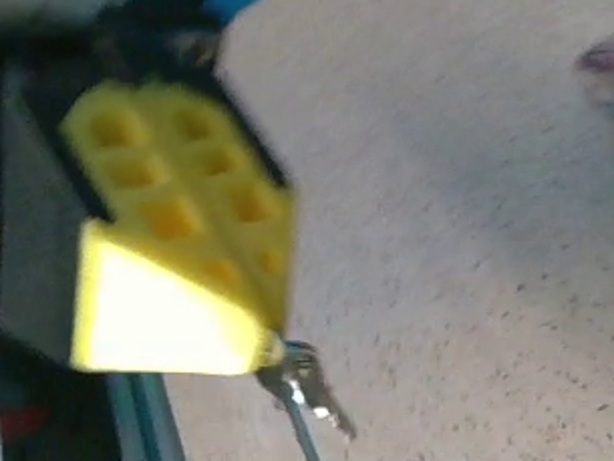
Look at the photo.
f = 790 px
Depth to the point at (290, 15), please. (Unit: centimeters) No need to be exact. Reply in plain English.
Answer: Measured from the camera, the point at (290, 15) is 62cm away.
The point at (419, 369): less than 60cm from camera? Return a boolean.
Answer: True
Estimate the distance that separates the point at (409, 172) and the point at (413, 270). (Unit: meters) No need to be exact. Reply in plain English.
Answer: As the crow flies, the point at (409, 172) to the point at (413, 270) is 0.07m.
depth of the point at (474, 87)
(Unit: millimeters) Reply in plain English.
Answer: The point at (474, 87) sits 467mm from the camera.
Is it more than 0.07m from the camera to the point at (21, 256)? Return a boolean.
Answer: True
